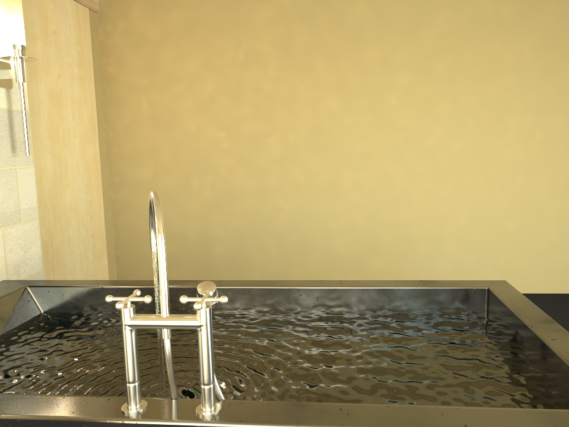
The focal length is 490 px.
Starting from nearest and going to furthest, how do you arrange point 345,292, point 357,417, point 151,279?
point 357,417
point 345,292
point 151,279

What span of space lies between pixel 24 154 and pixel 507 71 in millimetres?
3578

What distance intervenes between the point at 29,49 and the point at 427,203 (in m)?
3.23

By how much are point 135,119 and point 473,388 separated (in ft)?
12.4

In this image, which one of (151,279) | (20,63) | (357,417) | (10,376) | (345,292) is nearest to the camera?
(357,417)

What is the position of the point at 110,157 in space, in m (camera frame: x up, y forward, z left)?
(0.44, 4.46, 1.58)

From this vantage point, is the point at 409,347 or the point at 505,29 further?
the point at 505,29

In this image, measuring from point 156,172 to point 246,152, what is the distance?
0.84 meters

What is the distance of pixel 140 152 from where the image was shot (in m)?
4.42

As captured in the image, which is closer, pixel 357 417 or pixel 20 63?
pixel 357 417

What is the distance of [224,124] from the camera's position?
4308 millimetres

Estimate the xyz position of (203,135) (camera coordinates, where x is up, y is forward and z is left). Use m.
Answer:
(0.62, 4.34, 0.72)

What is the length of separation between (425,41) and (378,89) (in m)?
0.53

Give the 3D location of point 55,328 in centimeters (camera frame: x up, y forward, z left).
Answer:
(-47, 188, 87)

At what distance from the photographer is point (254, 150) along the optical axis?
14.1 feet

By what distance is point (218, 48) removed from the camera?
13.9 ft

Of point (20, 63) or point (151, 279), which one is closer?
point (20, 63)

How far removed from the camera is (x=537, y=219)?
13.5ft

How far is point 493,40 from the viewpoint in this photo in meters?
3.98

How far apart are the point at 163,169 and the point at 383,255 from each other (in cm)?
209

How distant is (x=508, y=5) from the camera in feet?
12.9

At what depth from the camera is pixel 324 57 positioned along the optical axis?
13.6ft

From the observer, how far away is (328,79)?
164 inches
